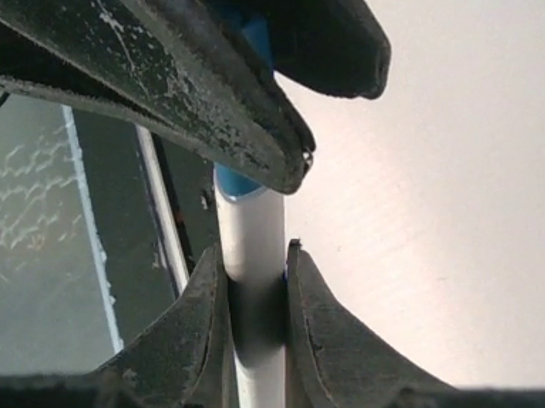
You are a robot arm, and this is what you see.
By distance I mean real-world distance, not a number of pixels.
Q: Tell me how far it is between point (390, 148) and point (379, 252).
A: About 55 millimeters.
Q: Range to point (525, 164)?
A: Estimated at 284 millimeters.
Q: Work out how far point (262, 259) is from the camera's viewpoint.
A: 117 millimeters, roughly.
